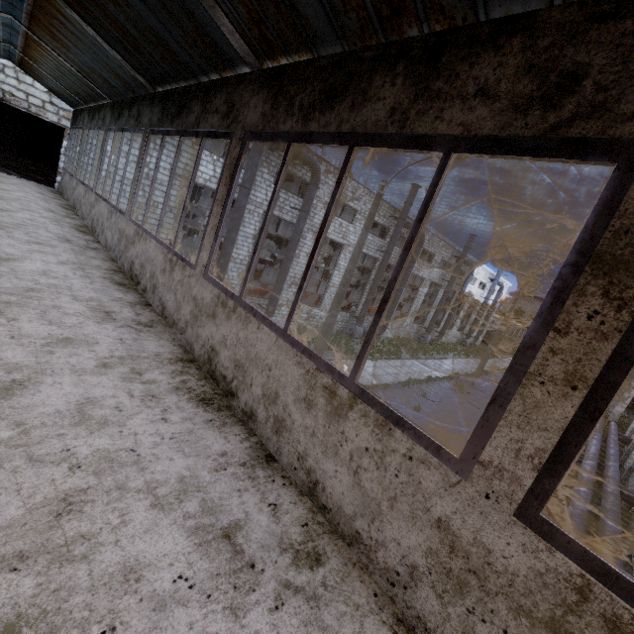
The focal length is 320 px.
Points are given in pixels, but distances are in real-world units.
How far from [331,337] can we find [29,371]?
72.4 feet

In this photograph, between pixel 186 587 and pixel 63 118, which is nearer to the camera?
pixel 186 587

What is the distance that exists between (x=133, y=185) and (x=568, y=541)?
22.1 feet

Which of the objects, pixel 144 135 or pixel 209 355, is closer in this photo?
pixel 209 355

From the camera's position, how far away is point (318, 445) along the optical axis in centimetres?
210

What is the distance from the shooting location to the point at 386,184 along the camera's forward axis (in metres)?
10.8

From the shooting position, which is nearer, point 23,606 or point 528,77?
point 23,606

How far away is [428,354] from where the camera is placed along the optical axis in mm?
31688

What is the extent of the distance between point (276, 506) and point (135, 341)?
228 centimetres

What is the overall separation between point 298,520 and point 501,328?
30.4m

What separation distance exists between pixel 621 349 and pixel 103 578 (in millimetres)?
2230

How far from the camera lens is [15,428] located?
1.82 meters

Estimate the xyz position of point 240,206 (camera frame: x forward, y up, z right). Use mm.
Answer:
(15578, 5428, -3773)

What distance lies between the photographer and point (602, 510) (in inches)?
445

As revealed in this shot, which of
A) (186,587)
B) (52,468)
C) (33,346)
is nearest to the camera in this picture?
(186,587)

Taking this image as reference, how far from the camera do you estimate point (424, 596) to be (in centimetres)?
155

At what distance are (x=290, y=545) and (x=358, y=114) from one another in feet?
8.79

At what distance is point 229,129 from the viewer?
3328 millimetres

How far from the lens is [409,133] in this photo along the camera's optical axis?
1.84 metres

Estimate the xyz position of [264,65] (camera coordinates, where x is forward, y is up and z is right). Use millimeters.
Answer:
(2973, 2355, -497)

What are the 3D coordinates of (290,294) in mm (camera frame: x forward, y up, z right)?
(21750, 1529, -1801)

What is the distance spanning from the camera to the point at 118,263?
5.67 meters

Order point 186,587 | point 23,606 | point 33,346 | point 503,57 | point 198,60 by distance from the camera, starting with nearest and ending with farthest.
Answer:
point 23,606
point 186,587
point 503,57
point 33,346
point 198,60
